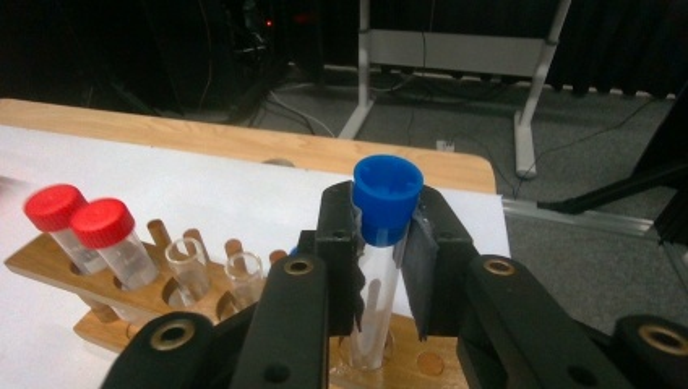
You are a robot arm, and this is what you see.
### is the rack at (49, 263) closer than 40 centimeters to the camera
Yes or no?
Yes.

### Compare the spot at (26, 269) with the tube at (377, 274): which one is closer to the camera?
tube at (377, 274)

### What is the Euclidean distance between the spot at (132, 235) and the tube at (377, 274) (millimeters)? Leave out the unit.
118

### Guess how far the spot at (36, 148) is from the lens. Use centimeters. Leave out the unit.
43.3

